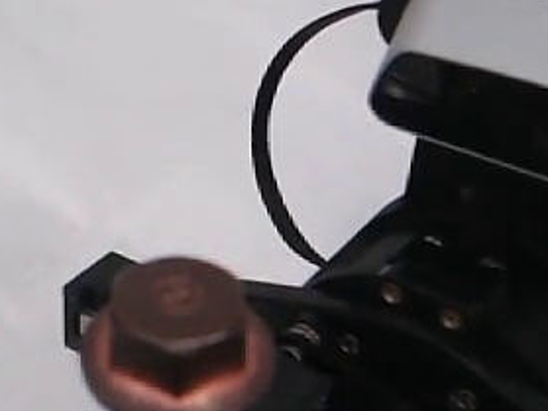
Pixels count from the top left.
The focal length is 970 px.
Query: For this image, determine the depth of the spot at pixel (x=71, y=374). In inches, please.
Result: 13.6
Query: Estimate the camera's range to the spot at pixel (x=185, y=75). In inches, please.
Result: 23.2
Query: How far is the spot at pixel (x=71, y=374) from the spot at pixel (x=185, y=75) (inches)?
Result: 11.1
Query: Give the depth of the spot at pixel (x=101, y=67) relative to the camera. In inches, please.
Result: 21.0
Query: Does the camera see the spot at pixel (x=120, y=77) from a shorter distance than the spot at pixel (x=364, y=142)? Answer yes or no.
Result: Yes
Query: Please report the distance between the lens and the spot at pixel (x=366, y=61). In inches, please.
Result: 28.9
Query: Estimate depth: the spot at pixel (x=517, y=406). In inches, please.
Result: 7.2
